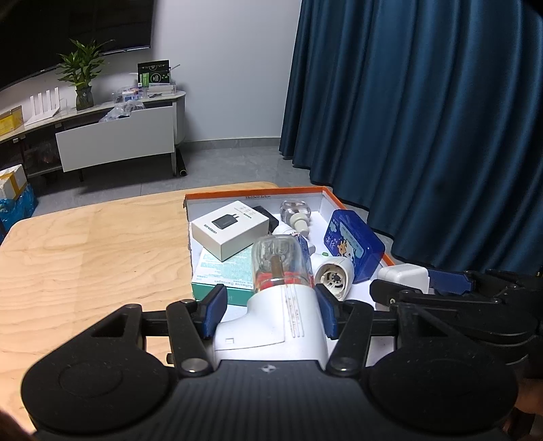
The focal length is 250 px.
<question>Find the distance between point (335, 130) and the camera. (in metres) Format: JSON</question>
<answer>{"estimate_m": 1.179}</answer>
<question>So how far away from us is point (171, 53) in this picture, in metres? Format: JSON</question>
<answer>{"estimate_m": 1.129}</answer>
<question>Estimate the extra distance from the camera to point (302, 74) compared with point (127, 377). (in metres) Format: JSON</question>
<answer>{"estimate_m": 1.238}</answer>
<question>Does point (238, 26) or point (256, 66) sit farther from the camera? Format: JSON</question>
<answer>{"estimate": "point (256, 66)"}</answer>
